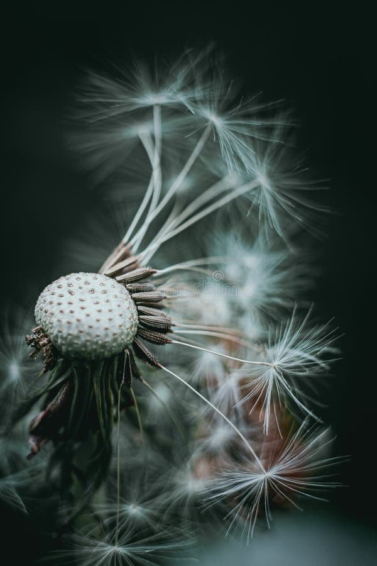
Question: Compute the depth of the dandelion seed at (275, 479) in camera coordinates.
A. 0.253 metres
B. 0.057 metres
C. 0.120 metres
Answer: B

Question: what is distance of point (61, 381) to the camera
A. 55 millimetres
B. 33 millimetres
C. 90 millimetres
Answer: A

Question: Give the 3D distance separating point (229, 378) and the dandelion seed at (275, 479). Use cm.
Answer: 0.9 centimetres.

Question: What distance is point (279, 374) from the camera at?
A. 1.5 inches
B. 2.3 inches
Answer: B

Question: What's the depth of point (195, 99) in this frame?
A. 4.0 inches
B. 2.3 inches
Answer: B

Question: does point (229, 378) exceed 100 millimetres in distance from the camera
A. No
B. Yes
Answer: A

